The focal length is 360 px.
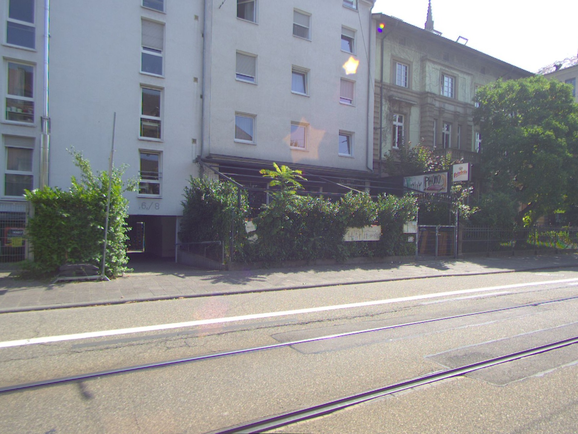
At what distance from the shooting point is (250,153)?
17581mm

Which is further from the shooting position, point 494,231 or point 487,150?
point 487,150

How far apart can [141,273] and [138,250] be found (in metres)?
13.7

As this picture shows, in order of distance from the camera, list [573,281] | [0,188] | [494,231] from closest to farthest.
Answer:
[573,281]
[0,188]
[494,231]

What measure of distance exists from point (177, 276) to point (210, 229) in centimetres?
303

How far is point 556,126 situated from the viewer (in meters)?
18.3

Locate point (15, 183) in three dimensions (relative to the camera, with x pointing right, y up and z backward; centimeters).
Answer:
(-1031, 122, -1296)

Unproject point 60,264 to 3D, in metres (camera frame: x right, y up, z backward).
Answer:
(-5.62, -1.12, -8.50)

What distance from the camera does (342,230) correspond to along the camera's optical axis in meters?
13.0

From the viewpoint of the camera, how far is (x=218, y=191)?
1228 cm

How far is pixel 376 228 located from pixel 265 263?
4.99 metres

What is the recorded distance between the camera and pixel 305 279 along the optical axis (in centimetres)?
980

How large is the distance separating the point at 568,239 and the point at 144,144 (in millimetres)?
24593

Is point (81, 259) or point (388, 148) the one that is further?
point (388, 148)

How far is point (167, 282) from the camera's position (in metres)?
8.62

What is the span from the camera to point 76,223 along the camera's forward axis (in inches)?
341

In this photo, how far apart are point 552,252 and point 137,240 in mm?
25349

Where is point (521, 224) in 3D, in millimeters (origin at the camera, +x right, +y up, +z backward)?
(14719, -447, -23264)

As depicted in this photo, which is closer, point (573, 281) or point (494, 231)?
point (573, 281)

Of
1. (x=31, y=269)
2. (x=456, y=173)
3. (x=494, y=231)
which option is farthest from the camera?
(x=494, y=231)

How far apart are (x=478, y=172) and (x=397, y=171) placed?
5.15 m

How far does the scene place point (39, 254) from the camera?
27.4 feet

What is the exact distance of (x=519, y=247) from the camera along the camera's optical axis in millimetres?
19406
